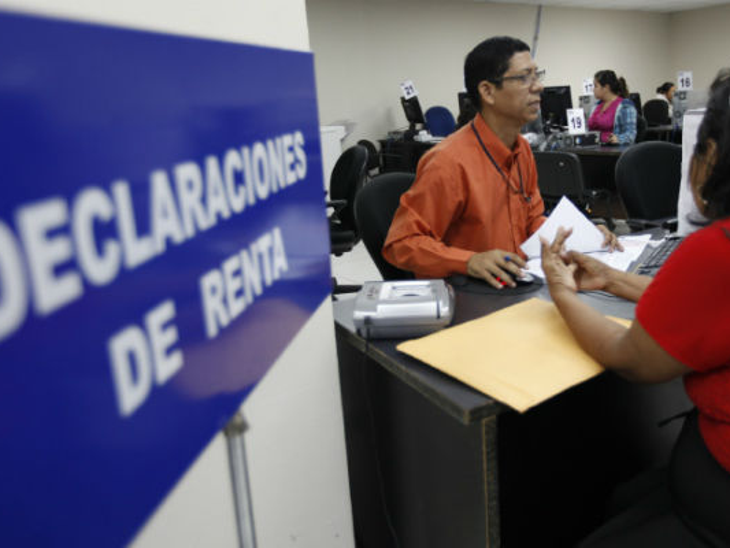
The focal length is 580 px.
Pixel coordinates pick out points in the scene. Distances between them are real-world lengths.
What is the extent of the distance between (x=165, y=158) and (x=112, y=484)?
0.28m

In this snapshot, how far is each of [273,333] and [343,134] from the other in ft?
18.5

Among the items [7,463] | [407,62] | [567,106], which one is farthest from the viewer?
[407,62]

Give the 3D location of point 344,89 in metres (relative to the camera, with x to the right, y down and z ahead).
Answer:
(-0.25, -2.32, 7.26)

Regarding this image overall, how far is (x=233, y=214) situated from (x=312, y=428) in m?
0.43

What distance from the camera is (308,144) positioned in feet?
2.93

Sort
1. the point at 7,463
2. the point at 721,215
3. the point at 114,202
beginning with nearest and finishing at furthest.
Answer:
the point at 7,463, the point at 114,202, the point at 721,215

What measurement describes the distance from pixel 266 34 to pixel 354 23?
7.00 m

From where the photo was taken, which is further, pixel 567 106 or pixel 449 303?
pixel 567 106

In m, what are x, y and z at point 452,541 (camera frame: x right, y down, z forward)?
(0.17, 0.52, 1.10)

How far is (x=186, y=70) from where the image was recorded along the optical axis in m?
0.57

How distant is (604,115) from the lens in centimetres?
523

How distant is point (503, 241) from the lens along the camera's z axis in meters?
1.73

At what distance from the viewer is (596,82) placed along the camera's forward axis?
525 centimetres

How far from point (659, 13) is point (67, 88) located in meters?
12.6

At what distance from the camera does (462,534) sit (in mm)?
1069

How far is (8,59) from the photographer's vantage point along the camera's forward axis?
358 mm

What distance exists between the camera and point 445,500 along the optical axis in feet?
3.59

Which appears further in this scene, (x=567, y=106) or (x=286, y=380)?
(x=567, y=106)

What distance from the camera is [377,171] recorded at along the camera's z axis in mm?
7504

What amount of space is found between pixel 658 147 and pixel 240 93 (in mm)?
2318

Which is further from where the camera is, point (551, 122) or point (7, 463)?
point (551, 122)

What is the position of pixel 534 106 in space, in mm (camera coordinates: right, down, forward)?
(511, -505, 1710)
